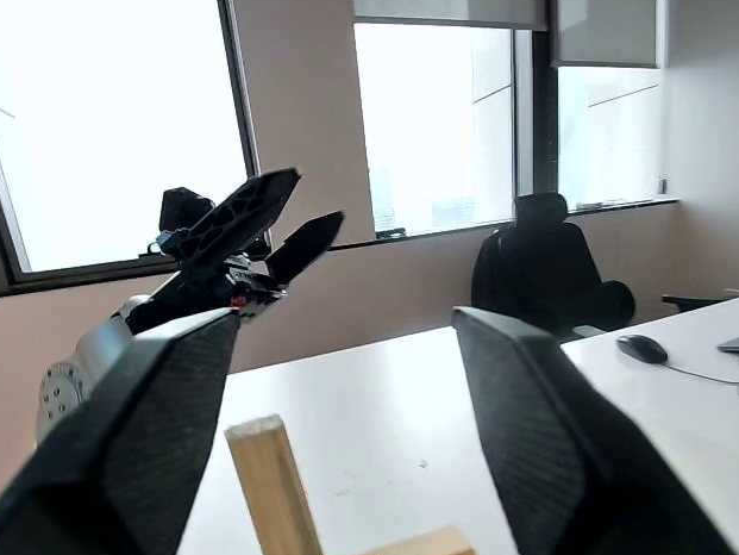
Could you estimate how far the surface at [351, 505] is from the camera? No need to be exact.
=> About 0.44 meters.
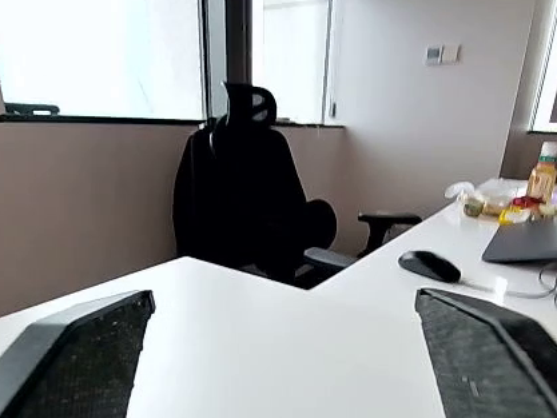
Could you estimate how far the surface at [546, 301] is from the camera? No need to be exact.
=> About 0.57 meters.
